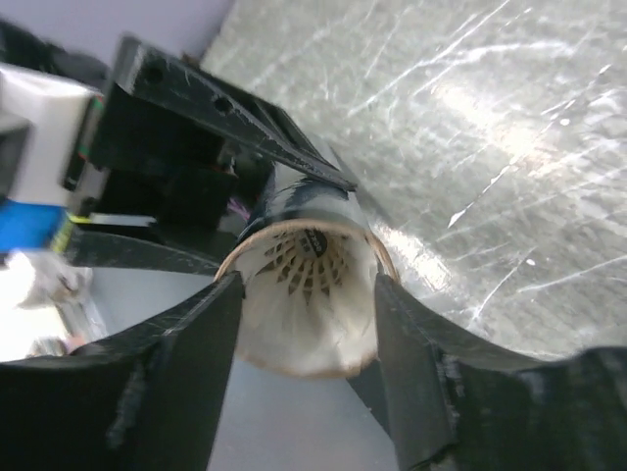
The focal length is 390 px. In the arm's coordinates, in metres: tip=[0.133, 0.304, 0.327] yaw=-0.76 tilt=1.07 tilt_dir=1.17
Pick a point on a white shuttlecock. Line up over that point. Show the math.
White shuttlecock: at (308, 272)
Going straight down, the gripper lands at: (336, 279)
Gap right in the picture ≈ -0.014 m
Gap up in the picture ≈ 0.003 m
Picture right, in the arm's axes = (cos(yaw), sin(yaw)) = (cos(-0.76), sin(-0.76)) = (0.725, -0.689)
Picture up, in the arm's axes = (-sin(yaw), cos(yaw)) = (0.689, 0.725)
Move = gap right × picture right + gap up × picture up = -0.014 × (0.725, -0.689) + 0.003 × (0.689, 0.725) = (-0.008, 0.012) m
Target = tip + move = (0.133, 0.304) + (-0.008, 0.012) = (0.125, 0.316) m
Distance to move = √((-0.008)² + 0.012²) = 0.014 m
Lined up before moving (within 0.02 m)? 0.014 < 0.02, so yes
